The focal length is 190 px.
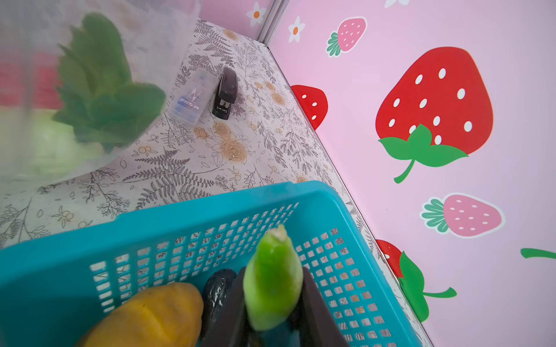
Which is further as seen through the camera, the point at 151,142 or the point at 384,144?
the point at 384,144

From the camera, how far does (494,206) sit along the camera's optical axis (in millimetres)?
297

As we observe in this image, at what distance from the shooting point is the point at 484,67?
29.7cm

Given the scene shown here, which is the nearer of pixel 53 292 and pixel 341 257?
pixel 53 292

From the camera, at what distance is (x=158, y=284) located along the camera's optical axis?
0.537 feet

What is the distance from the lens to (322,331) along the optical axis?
6.0 centimetres

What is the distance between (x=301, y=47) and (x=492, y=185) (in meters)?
0.50

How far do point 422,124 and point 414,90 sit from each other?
0.06 meters

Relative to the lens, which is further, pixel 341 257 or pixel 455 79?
pixel 455 79

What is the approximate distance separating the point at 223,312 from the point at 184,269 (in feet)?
0.42

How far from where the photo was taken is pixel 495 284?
0.985ft

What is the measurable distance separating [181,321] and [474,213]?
1.396 feet

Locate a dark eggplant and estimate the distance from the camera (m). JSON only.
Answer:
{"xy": [216, 288], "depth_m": 0.176}

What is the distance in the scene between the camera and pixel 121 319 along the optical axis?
4.87 inches

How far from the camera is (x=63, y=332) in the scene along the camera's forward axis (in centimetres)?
12.0

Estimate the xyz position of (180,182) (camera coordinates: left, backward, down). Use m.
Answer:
(0.120, -0.247, 0.016)

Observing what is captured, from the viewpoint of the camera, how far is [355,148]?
453mm

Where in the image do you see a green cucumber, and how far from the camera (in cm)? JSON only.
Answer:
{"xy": [272, 279], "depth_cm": 6.7}

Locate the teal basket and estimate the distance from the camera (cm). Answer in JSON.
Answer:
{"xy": [60, 261], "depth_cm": 9.0}

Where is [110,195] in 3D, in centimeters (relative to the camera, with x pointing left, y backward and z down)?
(17.0, -20.1, 2.6)
